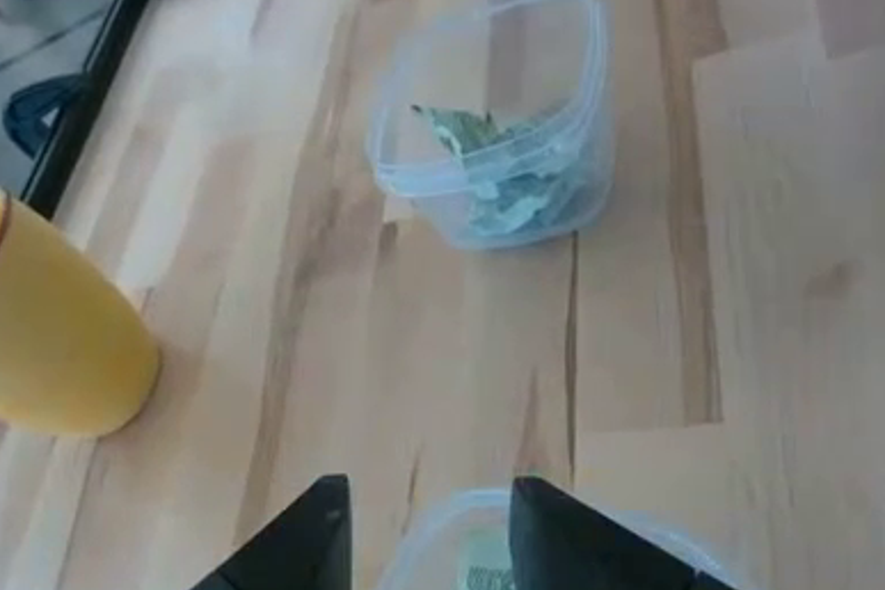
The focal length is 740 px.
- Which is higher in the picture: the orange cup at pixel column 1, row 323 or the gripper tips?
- The orange cup at pixel column 1, row 323 is higher in the picture.
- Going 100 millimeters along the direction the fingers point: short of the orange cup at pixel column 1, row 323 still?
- Yes
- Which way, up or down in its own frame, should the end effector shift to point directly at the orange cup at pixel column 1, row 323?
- You'd move down.
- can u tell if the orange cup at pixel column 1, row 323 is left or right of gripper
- Left, judging by the image.
